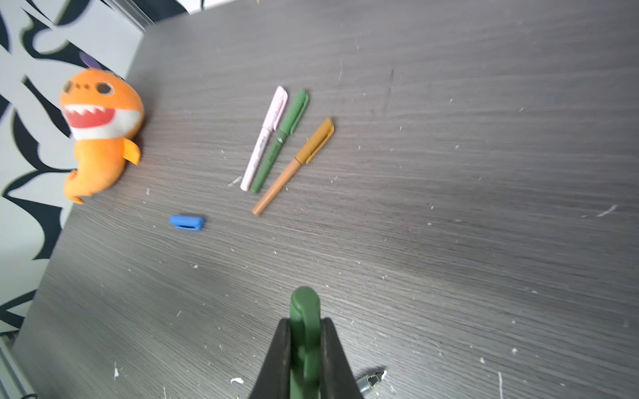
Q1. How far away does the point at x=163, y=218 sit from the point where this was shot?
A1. Approximately 348 millimetres.

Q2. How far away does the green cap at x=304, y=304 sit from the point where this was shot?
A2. Approximately 86 millimetres.

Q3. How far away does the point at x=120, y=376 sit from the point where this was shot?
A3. Approximately 301 millimetres.

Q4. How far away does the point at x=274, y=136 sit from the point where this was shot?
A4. Approximately 297 millimetres.

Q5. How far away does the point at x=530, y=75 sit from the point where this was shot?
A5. Approximately 197 millimetres.

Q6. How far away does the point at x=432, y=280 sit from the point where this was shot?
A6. Approximately 187 millimetres.

